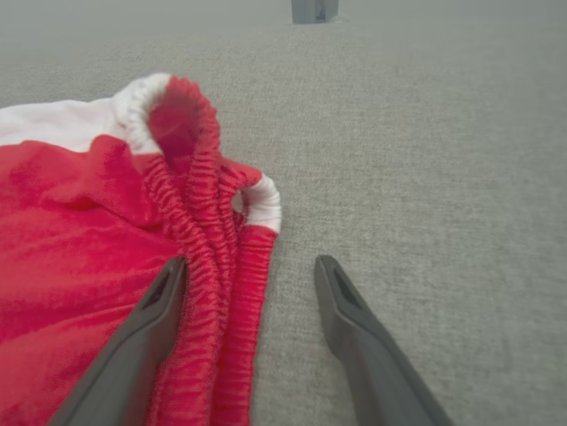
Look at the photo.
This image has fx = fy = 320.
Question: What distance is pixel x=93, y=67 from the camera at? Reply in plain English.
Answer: It's roughly 22.1cm from the lens.

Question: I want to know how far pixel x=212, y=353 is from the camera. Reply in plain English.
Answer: Approximately 8.2cm.

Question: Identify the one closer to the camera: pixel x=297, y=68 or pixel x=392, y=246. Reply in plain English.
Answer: I'd say pixel x=392, y=246.

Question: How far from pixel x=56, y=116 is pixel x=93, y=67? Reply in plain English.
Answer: Close to 10.4cm.

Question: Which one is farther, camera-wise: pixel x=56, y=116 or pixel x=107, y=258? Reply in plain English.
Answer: Pixel x=56, y=116 is more distant.

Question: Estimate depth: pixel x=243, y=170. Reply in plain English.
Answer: The camera is 10.9cm from pixel x=243, y=170.

